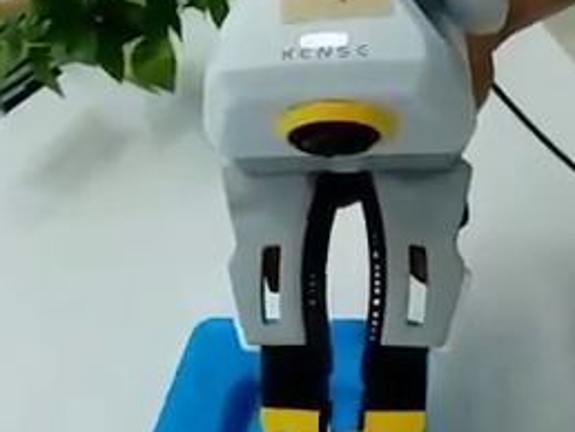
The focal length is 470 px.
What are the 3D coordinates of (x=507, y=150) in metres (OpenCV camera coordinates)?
(0.205, -0.063, 0.406)

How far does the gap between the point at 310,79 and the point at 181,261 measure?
30.5 cm

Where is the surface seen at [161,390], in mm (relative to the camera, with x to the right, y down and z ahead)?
(-82, 110, 278)

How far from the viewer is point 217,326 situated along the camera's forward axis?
244mm

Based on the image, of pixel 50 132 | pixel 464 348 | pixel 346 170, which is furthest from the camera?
pixel 50 132

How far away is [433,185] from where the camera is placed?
15.0 centimetres

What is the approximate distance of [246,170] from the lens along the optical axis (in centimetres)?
15.8

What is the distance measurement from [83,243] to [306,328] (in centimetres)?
35.2

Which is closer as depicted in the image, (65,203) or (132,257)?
(132,257)

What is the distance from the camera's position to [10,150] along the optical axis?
0.750 metres

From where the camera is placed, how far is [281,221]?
0.525ft

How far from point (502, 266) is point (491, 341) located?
6.6 centimetres

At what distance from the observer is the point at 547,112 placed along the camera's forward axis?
0.447 metres

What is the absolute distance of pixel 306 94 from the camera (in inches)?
3.89

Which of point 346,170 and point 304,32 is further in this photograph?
point 346,170

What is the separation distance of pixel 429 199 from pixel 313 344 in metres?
0.062

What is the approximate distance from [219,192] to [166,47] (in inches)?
8.21

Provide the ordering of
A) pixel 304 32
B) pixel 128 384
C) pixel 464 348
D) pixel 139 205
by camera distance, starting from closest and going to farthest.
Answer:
pixel 304 32 → pixel 464 348 → pixel 128 384 → pixel 139 205

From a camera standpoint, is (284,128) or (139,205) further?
(139,205)

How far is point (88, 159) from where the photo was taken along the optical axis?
0.609 metres

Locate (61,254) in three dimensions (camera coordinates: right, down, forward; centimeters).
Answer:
(-22.6, 3.8, 43.0)

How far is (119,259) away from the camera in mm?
403

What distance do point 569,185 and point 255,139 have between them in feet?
1.089
